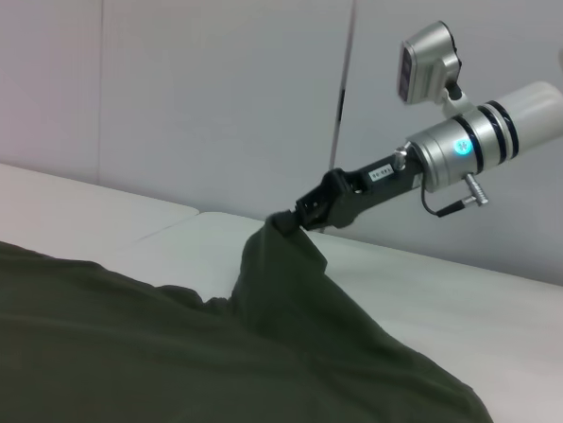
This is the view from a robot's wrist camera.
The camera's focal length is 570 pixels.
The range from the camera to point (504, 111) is 20.3 in.
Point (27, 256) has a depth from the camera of 23.7 in.
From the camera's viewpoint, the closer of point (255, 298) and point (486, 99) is point (255, 298).
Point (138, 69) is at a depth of 34.9 in.
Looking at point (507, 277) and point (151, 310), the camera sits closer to point (151, 310).
